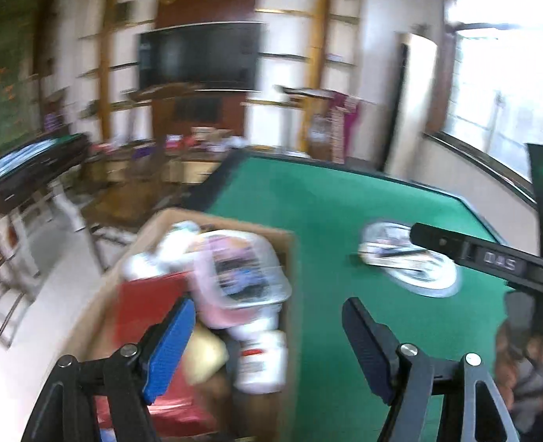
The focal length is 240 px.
What's the distance to point (311, 105) from the camera position (feet)?
3.9 feet
How far does the camera sit from point (252, 389) (feet)?
0.6 feet
How far is point (203, 156) to point (433, 178) (feet)?
6.6 feet
Is point (211, 121) nearer than 10 feet to the camera or not? Yes or no?
Yes
nearer the camera? point (74, 182) or point (171, 200)
Point (171, 200)
What depth does the camera see point (203, 156) at (feet)?
6.7 feet
In this picture, how far from the camera is point (433, 178) (feet)?
5.6 feet
How far do you reckon point (252, 389) is from point (311, 105) (feet)?
4.2 feet
